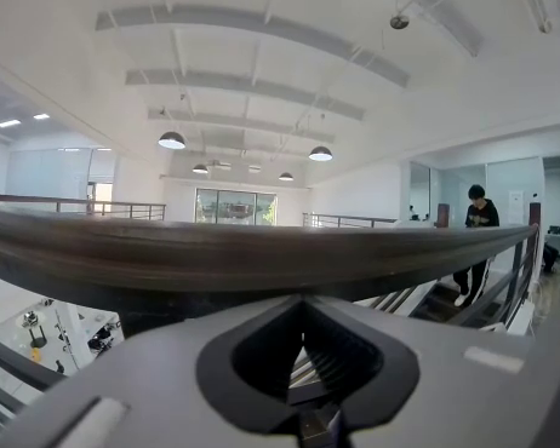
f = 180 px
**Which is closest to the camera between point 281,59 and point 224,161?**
Point 281,59

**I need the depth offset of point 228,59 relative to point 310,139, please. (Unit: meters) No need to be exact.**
-2.2 meters

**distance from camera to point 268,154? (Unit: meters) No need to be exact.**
5.2 meters

